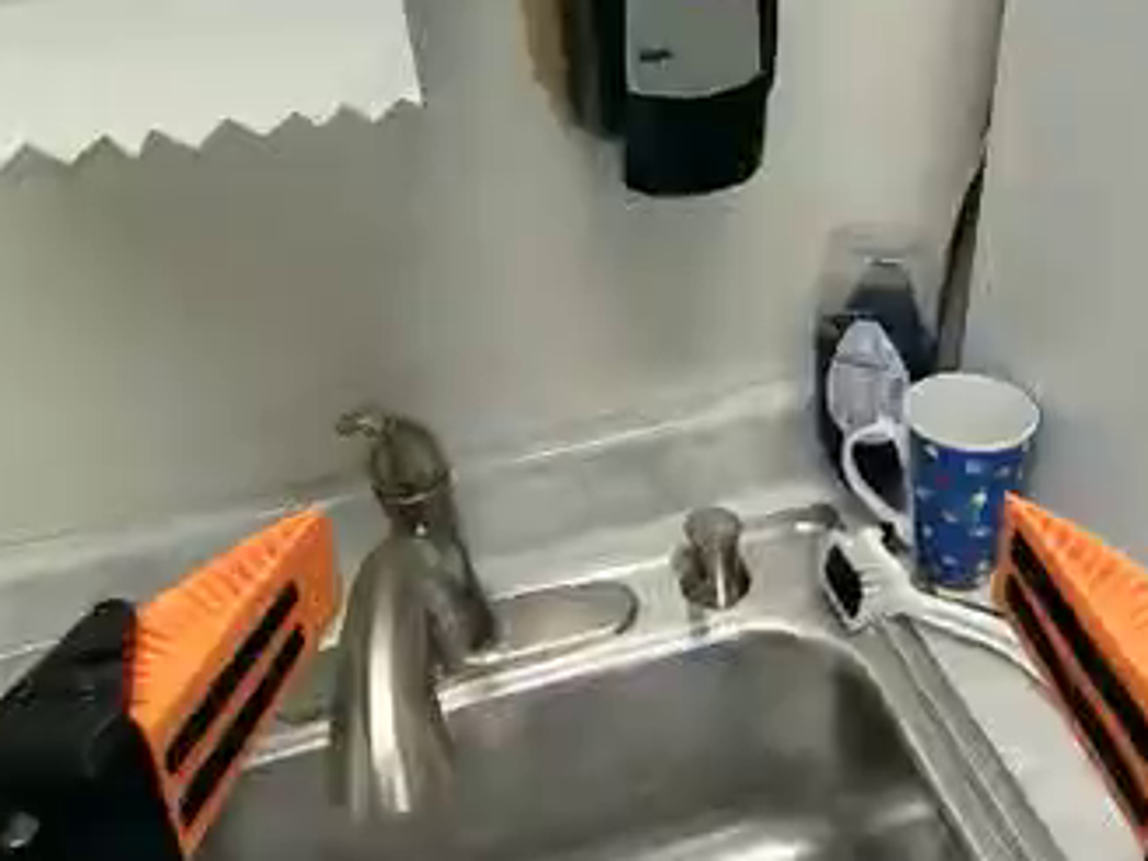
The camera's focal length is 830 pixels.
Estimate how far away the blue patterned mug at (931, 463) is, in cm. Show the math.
Actual size ≈ 12.1 cm
Edge pixels: (910, 535), (959, 375)
Size in pixels = √((959 − 910)² + (535 − 375)²) = 167 px
Distance = focal length × actual size / size in pixels = 830 × 12.1 / 167 = 60.1 cm
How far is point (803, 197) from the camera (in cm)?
62.6
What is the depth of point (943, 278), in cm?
64.5
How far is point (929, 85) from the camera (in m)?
0.605
